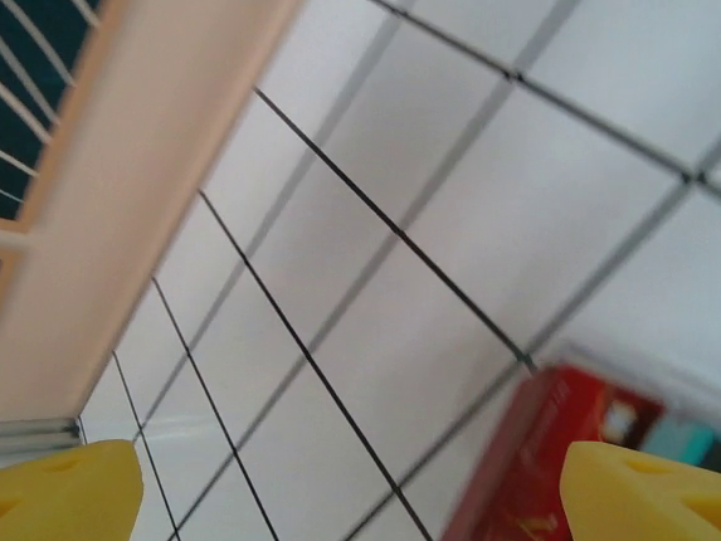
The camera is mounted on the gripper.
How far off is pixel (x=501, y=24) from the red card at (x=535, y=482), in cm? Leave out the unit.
22.5
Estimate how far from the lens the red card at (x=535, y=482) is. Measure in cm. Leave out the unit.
15.2
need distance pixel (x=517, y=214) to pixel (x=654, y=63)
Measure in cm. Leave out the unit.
8.2
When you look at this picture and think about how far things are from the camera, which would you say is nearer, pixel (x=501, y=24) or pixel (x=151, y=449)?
pixel (x=501, y=24)
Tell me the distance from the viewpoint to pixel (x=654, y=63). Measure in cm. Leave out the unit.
21.4
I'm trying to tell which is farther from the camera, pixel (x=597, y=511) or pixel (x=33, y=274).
pixel (x=33, y=274)
